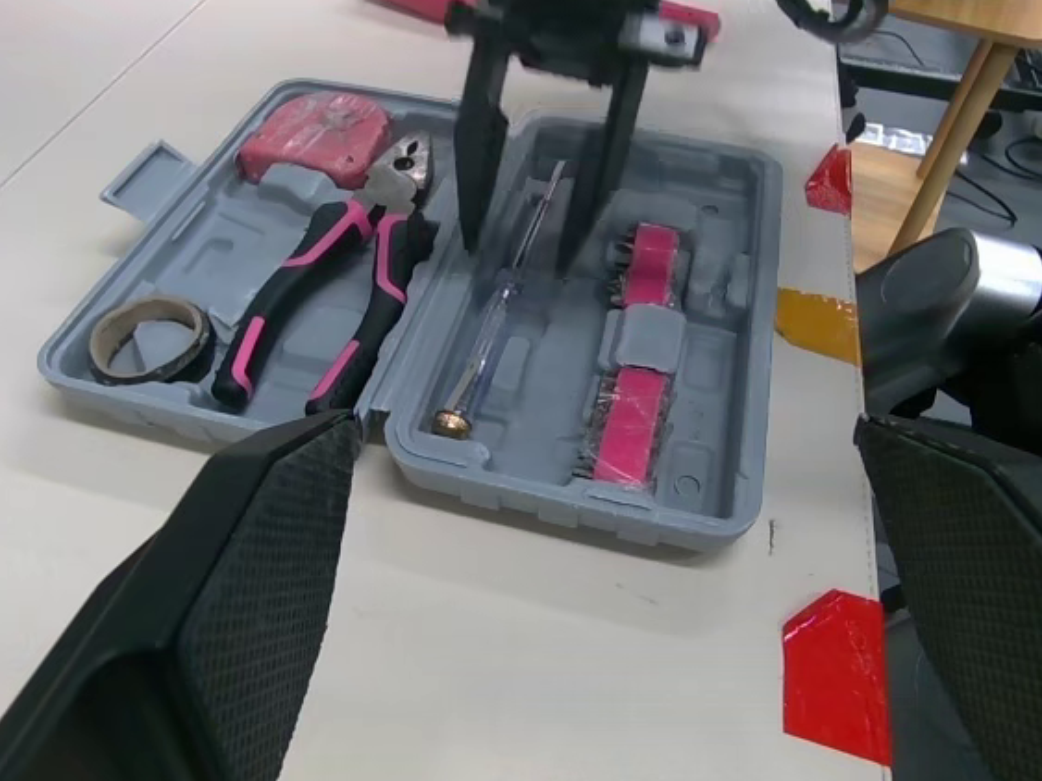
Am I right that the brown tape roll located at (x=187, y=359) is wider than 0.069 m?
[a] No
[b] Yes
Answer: a
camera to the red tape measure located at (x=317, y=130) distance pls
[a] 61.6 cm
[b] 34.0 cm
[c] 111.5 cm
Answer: b
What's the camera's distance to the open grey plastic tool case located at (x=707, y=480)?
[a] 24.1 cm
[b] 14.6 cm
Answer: a
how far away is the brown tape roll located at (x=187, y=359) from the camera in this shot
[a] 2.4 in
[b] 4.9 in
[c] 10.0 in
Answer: c
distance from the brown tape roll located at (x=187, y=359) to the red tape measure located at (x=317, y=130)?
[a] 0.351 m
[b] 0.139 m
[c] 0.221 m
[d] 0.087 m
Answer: b
